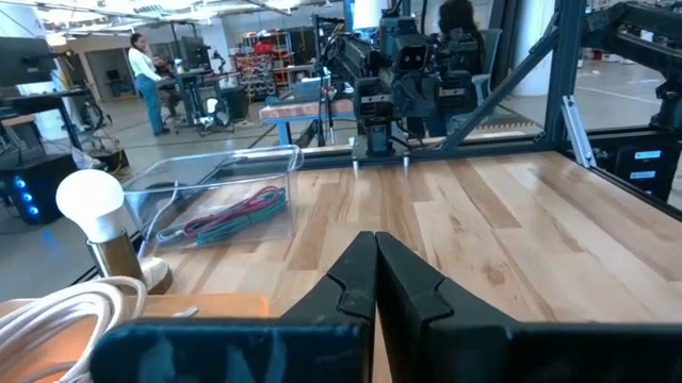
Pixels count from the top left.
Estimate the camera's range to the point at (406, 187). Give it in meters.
0.637 meters
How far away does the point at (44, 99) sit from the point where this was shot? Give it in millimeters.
3239 millimeters
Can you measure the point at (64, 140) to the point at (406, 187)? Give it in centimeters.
408.9 centimeters
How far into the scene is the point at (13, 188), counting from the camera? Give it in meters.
2.760 meters
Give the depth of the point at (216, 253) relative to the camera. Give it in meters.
0.486 meters
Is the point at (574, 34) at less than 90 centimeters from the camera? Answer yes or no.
yes
